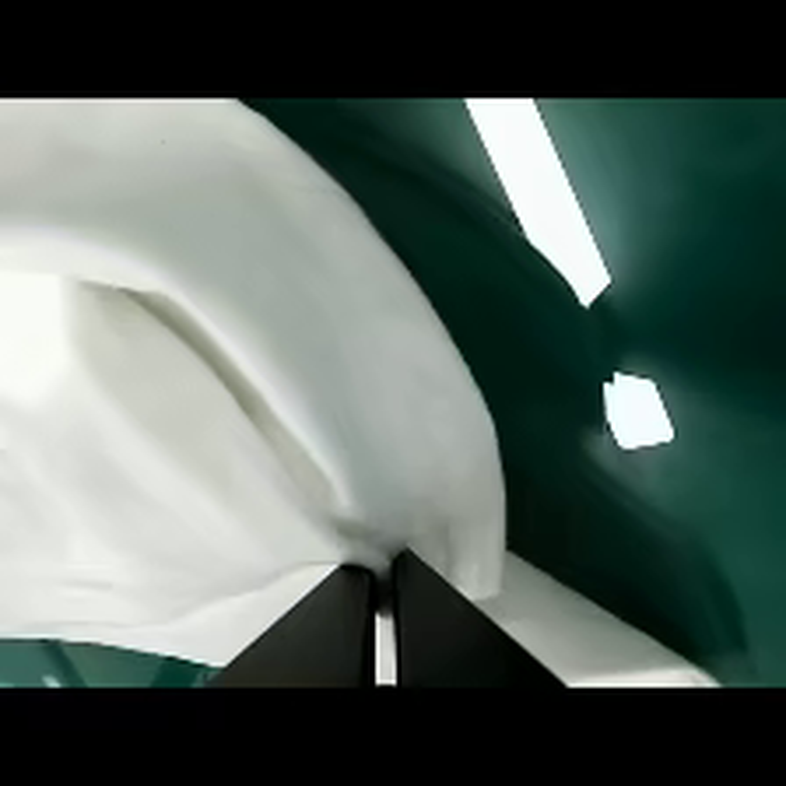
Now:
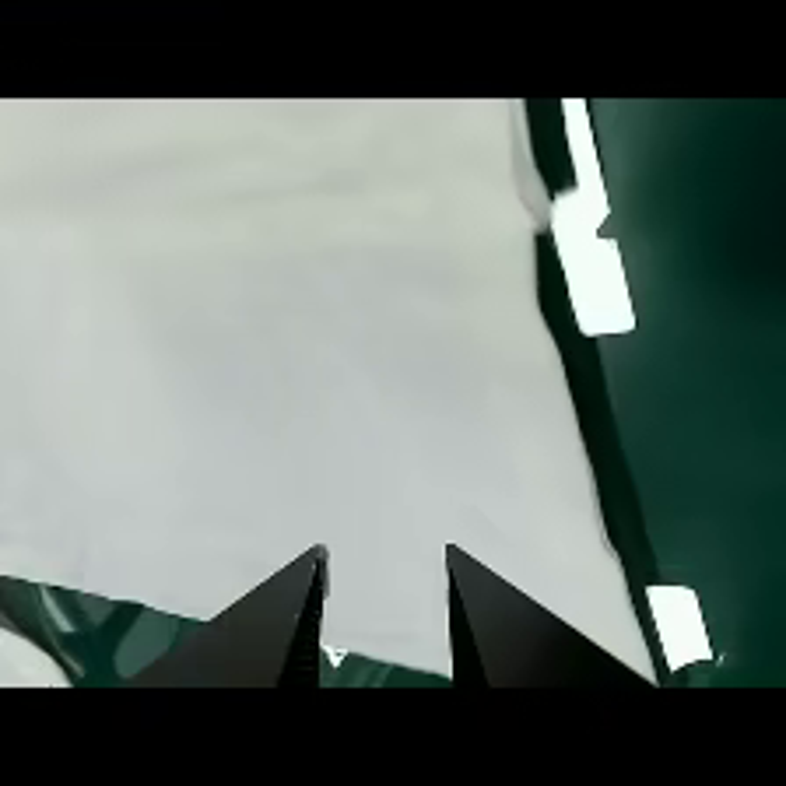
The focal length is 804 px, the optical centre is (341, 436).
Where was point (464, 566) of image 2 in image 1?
on the gripper
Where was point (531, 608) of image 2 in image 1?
on the gripper
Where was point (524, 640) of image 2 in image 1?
on the gripper
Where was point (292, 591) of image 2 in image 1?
on the gripper
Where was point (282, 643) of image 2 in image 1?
on the gripper
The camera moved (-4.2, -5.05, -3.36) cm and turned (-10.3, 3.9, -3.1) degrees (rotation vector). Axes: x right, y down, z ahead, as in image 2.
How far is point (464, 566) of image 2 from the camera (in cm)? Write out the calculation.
Match in image 1: it moves with the camera, so can't triangulate
Estimated depth ≈ 15.1 cm
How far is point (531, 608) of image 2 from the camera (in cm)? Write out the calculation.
Match in image 1: it moves with the camera, so can't triangulate
Estimated depth ≈ 13.0 cm
